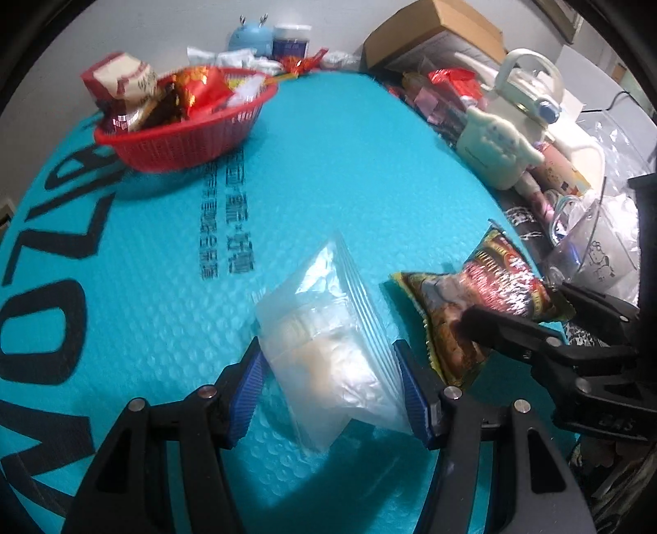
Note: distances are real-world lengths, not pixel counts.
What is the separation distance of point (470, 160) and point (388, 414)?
0.962ft

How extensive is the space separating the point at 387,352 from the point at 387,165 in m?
0.185

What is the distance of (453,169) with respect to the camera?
0.762 ft

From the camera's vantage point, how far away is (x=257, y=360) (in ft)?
0.324

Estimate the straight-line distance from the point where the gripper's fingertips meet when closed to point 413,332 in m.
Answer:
0.054

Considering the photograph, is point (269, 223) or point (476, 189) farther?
point (476, 189)

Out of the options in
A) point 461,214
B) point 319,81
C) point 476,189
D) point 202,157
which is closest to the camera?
point 202,157

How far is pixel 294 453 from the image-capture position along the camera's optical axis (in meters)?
0.101

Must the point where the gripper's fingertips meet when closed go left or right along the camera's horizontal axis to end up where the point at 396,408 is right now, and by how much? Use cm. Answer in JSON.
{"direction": "right", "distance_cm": 2.7}

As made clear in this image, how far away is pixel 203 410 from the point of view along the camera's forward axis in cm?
6.3

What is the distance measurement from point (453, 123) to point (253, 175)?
1.074 ft

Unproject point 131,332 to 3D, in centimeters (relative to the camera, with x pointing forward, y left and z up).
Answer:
(11.2, 11.5, -3.2)

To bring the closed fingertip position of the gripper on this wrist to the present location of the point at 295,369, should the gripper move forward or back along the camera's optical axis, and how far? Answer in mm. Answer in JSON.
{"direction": "back", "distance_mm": 41}

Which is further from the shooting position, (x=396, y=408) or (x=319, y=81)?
(x=319, y=81)

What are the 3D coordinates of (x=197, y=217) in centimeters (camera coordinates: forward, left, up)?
(15.8, 9.2, 4.3)

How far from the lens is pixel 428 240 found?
179mm

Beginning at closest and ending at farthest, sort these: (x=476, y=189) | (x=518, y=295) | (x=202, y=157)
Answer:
(x=518, y=295)
(x=202, y=157)
(x=476, y=189)

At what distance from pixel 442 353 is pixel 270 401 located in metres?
0.089

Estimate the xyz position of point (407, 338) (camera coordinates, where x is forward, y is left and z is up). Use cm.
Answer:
(14.1, -4.7, -3.6)

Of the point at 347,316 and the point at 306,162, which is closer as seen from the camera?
the point at 347,316

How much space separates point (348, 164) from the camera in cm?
20.9

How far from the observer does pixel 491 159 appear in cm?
21.6

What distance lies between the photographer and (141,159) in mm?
139

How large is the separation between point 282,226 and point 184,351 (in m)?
0.101

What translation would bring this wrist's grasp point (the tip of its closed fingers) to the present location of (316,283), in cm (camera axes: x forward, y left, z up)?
(-2.6, 0.4, 3.2)

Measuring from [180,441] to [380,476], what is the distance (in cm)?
10.3

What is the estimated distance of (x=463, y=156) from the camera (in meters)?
0.254
